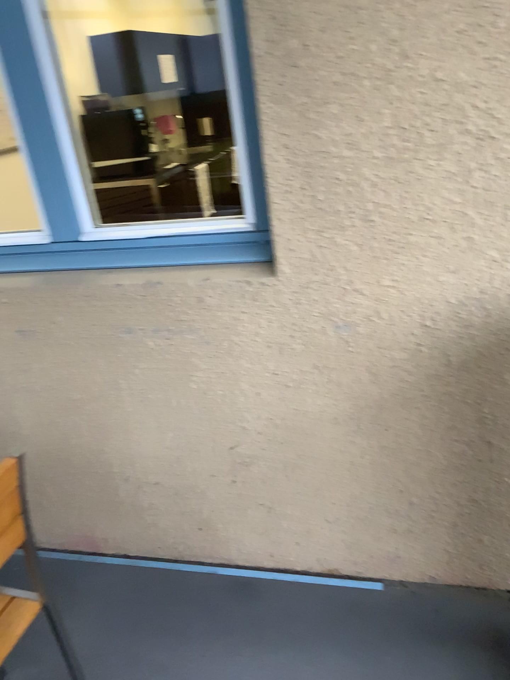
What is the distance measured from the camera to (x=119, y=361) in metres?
1.63

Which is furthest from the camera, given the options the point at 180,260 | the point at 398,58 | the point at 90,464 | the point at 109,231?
the point at 90,464

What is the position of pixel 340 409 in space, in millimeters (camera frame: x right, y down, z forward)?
(231, 205, 1511)

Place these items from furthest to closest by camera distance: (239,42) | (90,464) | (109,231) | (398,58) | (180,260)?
(90,464) → (109,231) → (180,260) → (239,42) → (398,58)

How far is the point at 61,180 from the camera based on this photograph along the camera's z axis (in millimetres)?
1562

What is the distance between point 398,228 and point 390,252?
58 mm

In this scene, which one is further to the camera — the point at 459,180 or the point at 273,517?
the point at 273,517

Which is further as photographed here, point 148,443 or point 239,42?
point 148,443

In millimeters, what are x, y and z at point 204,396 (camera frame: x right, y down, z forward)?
(-140, 180, 1602)

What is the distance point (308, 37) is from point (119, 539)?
164 cm

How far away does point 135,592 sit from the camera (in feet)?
5.92

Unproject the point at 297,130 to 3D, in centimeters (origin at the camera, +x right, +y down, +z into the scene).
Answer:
(10, -44, 123)

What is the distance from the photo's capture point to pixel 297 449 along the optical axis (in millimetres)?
1601

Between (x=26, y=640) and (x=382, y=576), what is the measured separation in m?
1.05

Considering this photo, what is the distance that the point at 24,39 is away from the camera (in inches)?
57.1

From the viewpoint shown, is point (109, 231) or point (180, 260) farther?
point (109, 231)

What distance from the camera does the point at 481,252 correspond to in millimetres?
1249

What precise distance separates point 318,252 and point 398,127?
1.06ft

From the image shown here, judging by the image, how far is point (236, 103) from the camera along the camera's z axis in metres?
1.42

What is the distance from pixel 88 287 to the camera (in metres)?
1.55

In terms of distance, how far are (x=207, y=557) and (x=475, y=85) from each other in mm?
1572

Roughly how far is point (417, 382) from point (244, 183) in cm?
69

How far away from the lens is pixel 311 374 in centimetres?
149
